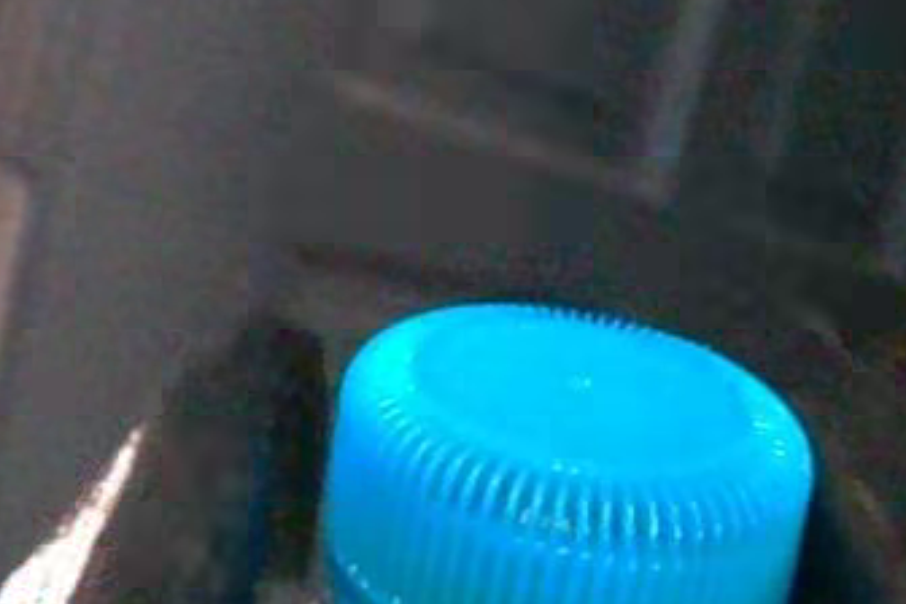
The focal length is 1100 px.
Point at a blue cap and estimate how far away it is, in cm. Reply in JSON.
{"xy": [567, 494], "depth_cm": 6.1}
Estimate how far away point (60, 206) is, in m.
0.450
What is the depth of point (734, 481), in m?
0.064
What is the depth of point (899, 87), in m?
0.869
